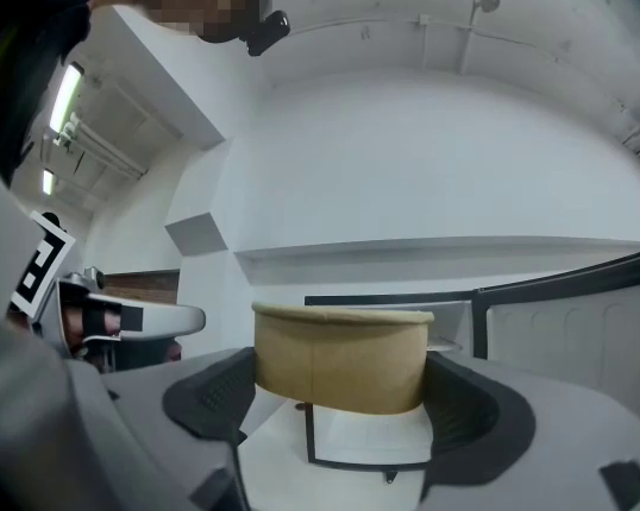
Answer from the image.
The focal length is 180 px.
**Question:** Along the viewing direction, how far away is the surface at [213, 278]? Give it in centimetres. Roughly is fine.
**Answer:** Approx. 84 cm

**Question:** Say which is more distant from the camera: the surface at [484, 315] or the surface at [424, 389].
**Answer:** The surface at [484, 315]

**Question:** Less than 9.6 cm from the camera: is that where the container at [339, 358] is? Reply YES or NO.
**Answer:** YES

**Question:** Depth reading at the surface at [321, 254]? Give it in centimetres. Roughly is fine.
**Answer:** Approx. 91 cm

